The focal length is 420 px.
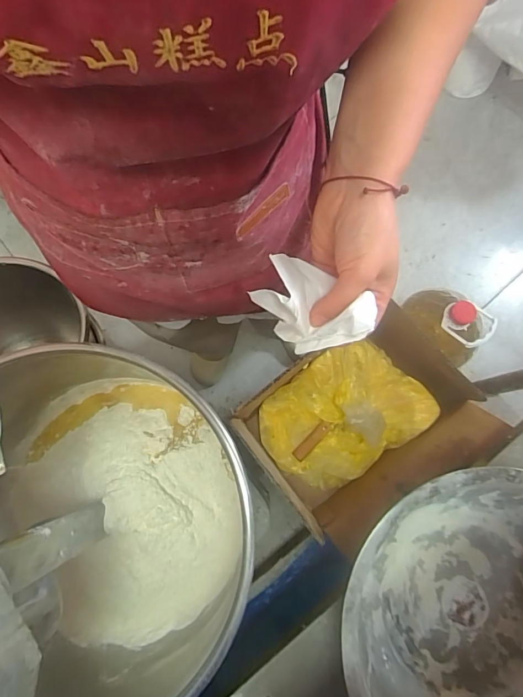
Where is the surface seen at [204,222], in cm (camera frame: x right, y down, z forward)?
(-4.7, -10.6, 35.2)

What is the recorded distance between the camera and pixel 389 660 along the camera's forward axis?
0.534 metres

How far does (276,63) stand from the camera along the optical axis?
0.694ft

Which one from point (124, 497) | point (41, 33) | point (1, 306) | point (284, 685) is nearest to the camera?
point (41, 33)

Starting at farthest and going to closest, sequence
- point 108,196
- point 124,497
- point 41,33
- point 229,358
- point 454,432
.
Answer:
point 229,358, point 454,432, point 124,497, point 108,196, point 41,33

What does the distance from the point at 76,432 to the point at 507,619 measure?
0.701m

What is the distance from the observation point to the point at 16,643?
0.333 m

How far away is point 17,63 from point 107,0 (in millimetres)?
64

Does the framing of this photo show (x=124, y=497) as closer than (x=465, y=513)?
No

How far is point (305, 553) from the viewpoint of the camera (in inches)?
34.60

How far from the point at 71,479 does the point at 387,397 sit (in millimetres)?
590

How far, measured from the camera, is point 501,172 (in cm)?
116.5

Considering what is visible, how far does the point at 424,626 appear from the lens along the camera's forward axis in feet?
1.797

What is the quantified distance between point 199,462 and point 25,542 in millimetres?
304

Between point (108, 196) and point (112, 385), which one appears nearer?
point (108, 196)

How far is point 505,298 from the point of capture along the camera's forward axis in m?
1.135

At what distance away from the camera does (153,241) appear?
0.371m

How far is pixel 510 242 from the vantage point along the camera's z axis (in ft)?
3.792

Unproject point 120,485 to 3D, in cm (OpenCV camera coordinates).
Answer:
(-22.7, 22.1, 67.6)

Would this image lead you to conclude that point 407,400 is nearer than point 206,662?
No

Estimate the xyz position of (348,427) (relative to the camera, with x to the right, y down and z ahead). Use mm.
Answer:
(181, 163, 870)

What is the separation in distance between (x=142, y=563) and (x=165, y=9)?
0.706m

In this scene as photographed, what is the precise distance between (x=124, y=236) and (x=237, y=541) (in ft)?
1.792
